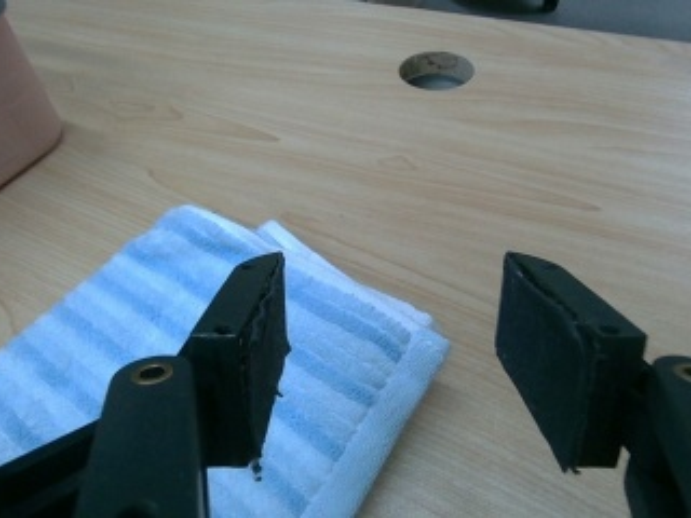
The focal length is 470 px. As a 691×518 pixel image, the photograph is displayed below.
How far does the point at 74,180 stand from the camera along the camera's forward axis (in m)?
0.27

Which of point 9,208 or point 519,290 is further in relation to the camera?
point 9,208

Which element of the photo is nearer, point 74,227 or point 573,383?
point 573,383

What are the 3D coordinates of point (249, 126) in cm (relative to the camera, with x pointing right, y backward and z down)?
(-5.8, -28.6, -8.1)

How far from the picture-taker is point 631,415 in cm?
6.8

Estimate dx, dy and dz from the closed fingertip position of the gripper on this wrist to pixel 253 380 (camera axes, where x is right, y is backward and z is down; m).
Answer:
(-0.025, 0.037, 0.013)

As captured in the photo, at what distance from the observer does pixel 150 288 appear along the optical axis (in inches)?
7.38

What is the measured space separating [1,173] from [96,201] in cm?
6.0

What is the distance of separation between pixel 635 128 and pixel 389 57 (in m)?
0.16

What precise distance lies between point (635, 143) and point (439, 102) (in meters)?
0.11

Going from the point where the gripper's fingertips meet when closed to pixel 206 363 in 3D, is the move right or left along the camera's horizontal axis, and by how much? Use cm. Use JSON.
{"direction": "left", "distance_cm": 3.1}

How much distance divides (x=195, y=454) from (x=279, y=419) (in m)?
0.10

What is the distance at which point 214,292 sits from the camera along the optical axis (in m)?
0.18

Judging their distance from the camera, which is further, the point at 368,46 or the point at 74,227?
the point at 368,46

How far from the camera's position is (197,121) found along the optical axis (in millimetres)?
293

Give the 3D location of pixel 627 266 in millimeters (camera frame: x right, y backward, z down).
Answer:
(120, -197, 3)

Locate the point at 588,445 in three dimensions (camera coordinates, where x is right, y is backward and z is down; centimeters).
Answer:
(3.7, -7.1, 2.9)

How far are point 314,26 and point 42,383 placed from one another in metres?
0.31

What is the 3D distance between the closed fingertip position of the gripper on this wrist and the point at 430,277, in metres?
0.09

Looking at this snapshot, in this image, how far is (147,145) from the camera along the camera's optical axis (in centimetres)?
28.1

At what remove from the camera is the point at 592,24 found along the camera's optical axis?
1464 millimetres

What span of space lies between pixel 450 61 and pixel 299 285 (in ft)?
0.72

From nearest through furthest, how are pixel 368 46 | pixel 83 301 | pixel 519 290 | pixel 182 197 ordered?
pixel 519 290
pixel 83 301
pixel 182 197
pixel 368 46

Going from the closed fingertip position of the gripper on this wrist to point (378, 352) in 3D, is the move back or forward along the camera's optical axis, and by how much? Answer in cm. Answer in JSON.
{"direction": "forward", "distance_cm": 4.0}

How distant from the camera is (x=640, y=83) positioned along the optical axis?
28.2 centimetres

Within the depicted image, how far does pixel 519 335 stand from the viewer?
0.09 meters

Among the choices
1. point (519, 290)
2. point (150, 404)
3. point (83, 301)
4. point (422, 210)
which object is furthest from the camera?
point (422, 210)
